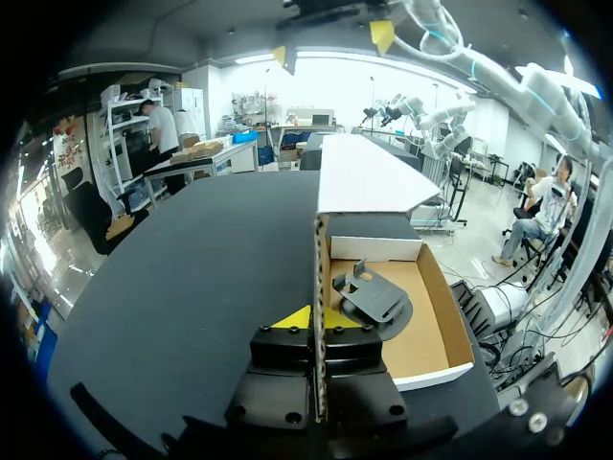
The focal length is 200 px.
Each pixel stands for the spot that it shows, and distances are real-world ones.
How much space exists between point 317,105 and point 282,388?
4.63m

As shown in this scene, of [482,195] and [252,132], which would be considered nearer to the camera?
[252,132]

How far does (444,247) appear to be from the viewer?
1555 millimetres

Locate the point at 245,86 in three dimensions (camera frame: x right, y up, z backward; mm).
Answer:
(-1558, 3353, -3384)

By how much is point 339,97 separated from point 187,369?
4.68 meters

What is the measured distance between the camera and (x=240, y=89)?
3.41 metres

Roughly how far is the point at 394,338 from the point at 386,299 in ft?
0.16

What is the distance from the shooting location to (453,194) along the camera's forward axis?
1.72 meters

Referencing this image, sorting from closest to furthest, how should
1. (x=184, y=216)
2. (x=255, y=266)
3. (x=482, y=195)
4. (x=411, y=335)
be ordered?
(x=411, y=335) → (x=255, y=266) → (x=184, y=216) → (x=482, y=195)

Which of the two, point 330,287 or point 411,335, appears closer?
point 411,335

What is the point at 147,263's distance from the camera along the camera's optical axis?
0.29 meters

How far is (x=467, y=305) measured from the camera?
2.663 ft

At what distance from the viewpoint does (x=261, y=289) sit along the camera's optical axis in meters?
0.26

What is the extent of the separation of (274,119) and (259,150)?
901mm

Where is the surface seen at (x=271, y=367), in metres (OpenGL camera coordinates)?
(-0.017, -0.051, -0.065)

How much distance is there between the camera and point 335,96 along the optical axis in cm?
354.8

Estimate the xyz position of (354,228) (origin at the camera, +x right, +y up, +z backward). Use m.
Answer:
(0.076, 0.016, -0.384)

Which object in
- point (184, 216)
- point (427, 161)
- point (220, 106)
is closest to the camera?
point (184, 216)

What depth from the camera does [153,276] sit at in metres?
0.26

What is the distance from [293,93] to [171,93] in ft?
8.30

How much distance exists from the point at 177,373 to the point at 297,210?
1.273 feet

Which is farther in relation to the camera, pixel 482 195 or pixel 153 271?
pixel 482 195

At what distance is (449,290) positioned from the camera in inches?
7.44
